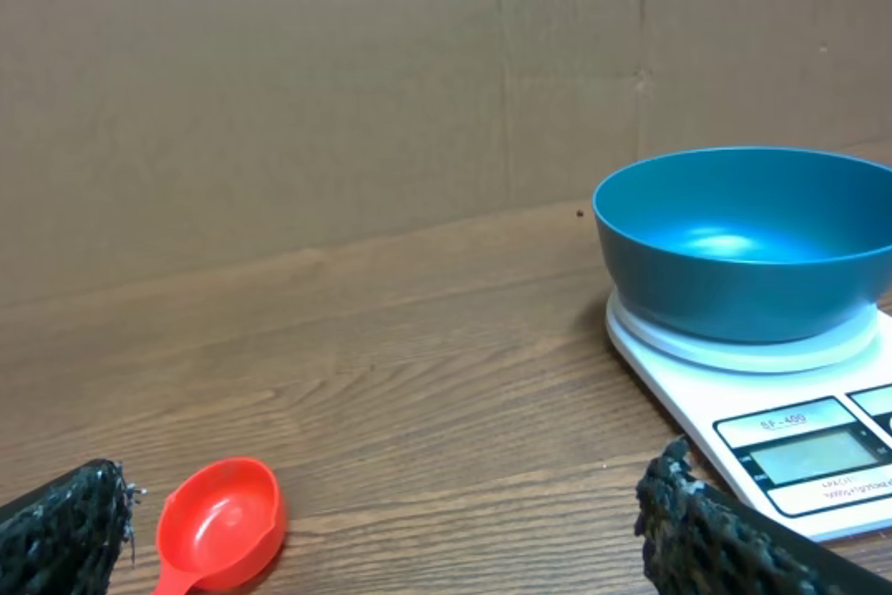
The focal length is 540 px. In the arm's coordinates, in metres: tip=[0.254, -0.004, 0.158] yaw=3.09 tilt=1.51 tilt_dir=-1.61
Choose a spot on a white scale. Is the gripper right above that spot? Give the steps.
White scale: pixel (804, 441)
Spot straight below the gripper: below the picture
Offset right in the picture ~ 0.185 m
Offset up in the picture ~ 0.129 m
Picture right, in the arm's axes = (cos(yaw), sin(yaw)) = (cos(3.09), sin(3.09)) = (-0.999, 0.052)
Picture up, in the arm's axes = (-sin(yaw), cos(yaw)) = (-0.052, -0.999)
Move = offset right * picture right + offset up * picture up = 0.185 * (-0.999, 0.052) + 0.129 * (-0.052, -0.999) = (-0.192, -0.119) m
New position = tip + move = (0.254, -0.004) + (-0.192, -0.119) = (0.062, -0.123) m
Length of the move = sqrt((-0.192)**2 + (-0.119)**2) = 0.226 m
Lined up (within 0.02 m)? 0.226 >= 0.02, so no
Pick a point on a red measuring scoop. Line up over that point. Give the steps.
Red measuring scoop: pixel (218, 524)
Spot straight below the gripper: below the picture
Offset right in the picture ~ -0.116 m
Offset up in the picture ~ 0.122 m
Picture right, in the arm's axes = (cos(yaw), sin(yaw)) = (cos(3.09), sin(3.09)) = (-0.999, 0.052)
Picture up, in the arm's axes = (-sin(yaw), cos(yaw)) = (-0.052, -0.999)
Move = offset right * picture right + offset up * picture up = -0.116 * (-0.999, 0.052) + 0.122 * (-0.052, -0.999) = (0.110, -0.128) m
New position = tip + move = (0.254, -0.004) + (0.110, -0.128) = (0.364, -0.132) m
Length of the move = sqrt(0.110**2 + (-0.128)**2) = 0.169 m
Lined up to begin with (within 0.02 m)? 0.169 >= 0.02, so no
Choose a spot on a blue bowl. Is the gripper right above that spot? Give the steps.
Blue bowl: pixel (756, 241)
Spot straight below the gripper: below the picture
Offset right in the picture ~ 0.241 m
Offset up in the picture ~ 0.280 m
Picture right, in the arm's axes = (cos(yaw), sin(yaw)) = (cos(3.09), sin(3.09)) = (-0.999, 0.052)
Picture up, in the arm's axes = (-sin(yaw), cos(yaw)) = (-0.052, -0.999)
Move = offset right * picture right + offset up * picture up = 0.241 * (-0.999, 0.052) + 0.280 * (-0.052, -0.999) = (-0.255, -0.267) m
New position = tip + move = (0.254, -0.004) + (-0.255, -0.267) = (-0.001, -0.271) m
Length of the move = sqrt((-0.255)**2 + (-0.267)**2) = 0.369 m
Lined up (within 0.02 m)? 0.369 >= 0.02, so no
